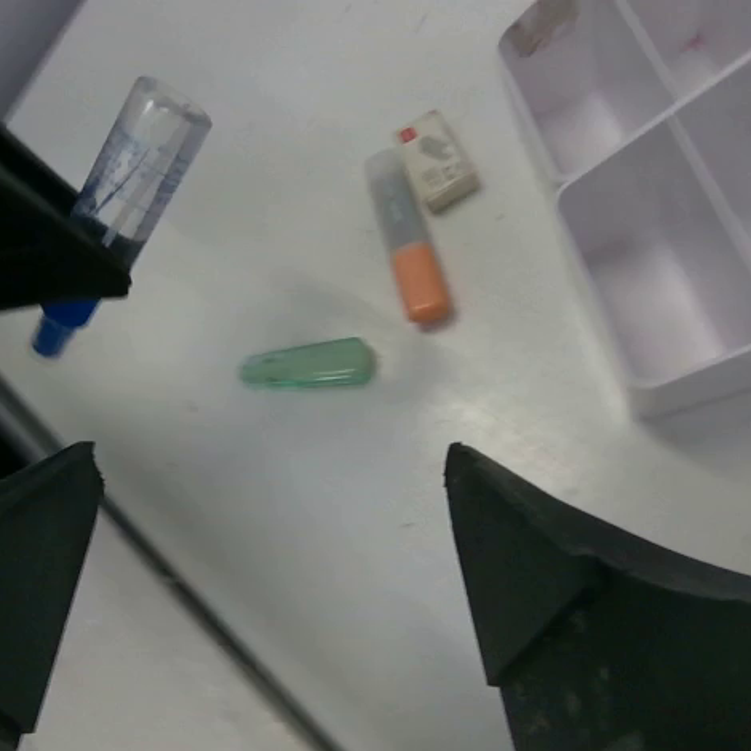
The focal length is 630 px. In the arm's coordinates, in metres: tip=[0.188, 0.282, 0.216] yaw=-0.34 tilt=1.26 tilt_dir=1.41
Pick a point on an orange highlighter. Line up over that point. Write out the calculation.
Orange highlighter: at (414, 259)
Spot straight below the gripper: (475, 533)
Offset right in the picture: about -0.015 m
Offset up in the picture: about 0.148 m
Picture right, in the arm's axes = (cos(yaw), sin(yaw)) = (cos(-0.34), sin(-0.34)) = (0.943, -0.333)
Picture up, in the arm's axes = (-sin(yaw), cos(yaw)) = (0.333, 0.943)
Move = offset right * picture right + offset up * picture up = -0.015 * (0.943, -0.333) + 0.148 * (0.333, 0.943) = (0.035, 0.145) m
New position = tip + move = (0.188, 0.282) + (0.035, 0.145) = (0.223, 0.427) m
Length of the move = sqrt(0.035^2 + 0.145^2) = 0.149 m
Already lined up (within 0.02 m)? 0.149 >= 0.02, so no
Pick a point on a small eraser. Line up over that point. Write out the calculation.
Small eraser: at (443, 174)
Spot straight below the gripper: (475, 533)
Offset right in the picture: about 0.005 m (measured parallel to the ground, though from here the point appears left of the landing spot)
Offset up in the picture: about 0.198 m
Picture right, in the arm's axes = (cos(yaw), sin(yaw)) = (cos(-0.34), sin(-0.34)) = (0.943, -0.333)
Picture up, in the arm's axes = (-sin(yaw), cos(yaw)) = (0.333, 0.943)
Move = offset right * picture right + offset up * picture up = 0.005 * (0.943, -0.333) + 0.198 * (0.333, 0.943) = (0.071, 0.185) m
New position = tip + move = (0.188, 0.282) + (0.071, 0.185) = (0.259, 0.467) m
Length of the move = sqrt(0.071^2 + 0.185^2) = 0.198 m
Already lined up (within 0.02 m)? 0.198 >= 0.02, so no
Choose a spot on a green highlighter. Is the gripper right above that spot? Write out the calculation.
Green highlighter: at (333, 363)
Spot straight below the gripper: (475, 533)
Offset right in the picture: about -0.070 m
Offset up in the picture: about 0.099 m
Picture right, in the arm's axes = (cos(yaw), sin(yaw)) = (cos(-0.34), sin(-0.34)) = (0.943, -0.333)
Picture up, in the arm's axes = (-sin(yaw), cos(yaw)) = (0.333, 0.943)
Move = offset right * picture right + offset up * picture up = -0.070 * (0.943, -0.333) + 0.099 * (0.333, 0.943) = (-0.033, 0.117) m
New position = tip + move = (0.188, 0.282) + (-0.033, 0.117) = (0.155, 0.399) m
Length of the move = sqrt((-0.033)^2 + 0.117^2) = 0.122 m
Lined up (within 0.02 m)? 0.122 >= 0.02, so no
